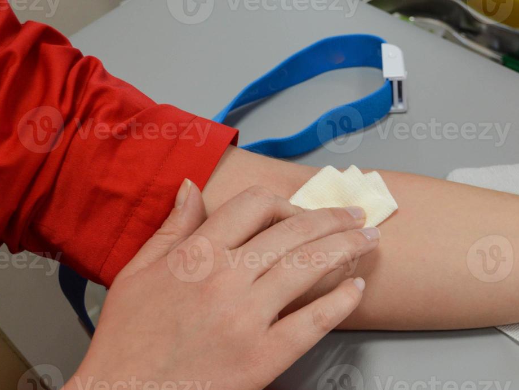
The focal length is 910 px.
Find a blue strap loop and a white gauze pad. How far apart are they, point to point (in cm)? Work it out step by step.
Blue strap loop: pixel (293, 142), depth ≈ 48.7 cm
White gauze pad: pixel (347, 193), depth ≈ 43.1 cm
Gap in the image plane ≈ 4.5 cm
Depth gap = 48.7 − 43.1 = 5.6 cm
Straight-line distance = √(gap in the image plane² + depth gap²) = √(4.5² + 5.6²) = 7.2 cm
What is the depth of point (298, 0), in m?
0.572
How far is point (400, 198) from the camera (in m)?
0.440
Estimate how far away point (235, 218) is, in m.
0.398
